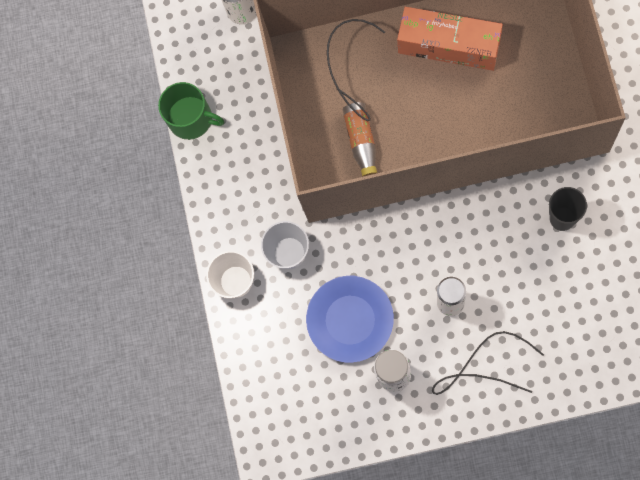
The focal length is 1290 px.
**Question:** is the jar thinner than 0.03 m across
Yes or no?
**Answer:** No.

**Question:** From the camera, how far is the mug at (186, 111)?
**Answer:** Approx. 2.59 m.

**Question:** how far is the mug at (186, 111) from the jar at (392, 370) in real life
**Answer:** Approx. 0.69 m.

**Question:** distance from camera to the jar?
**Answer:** Approx. 2.31 m.

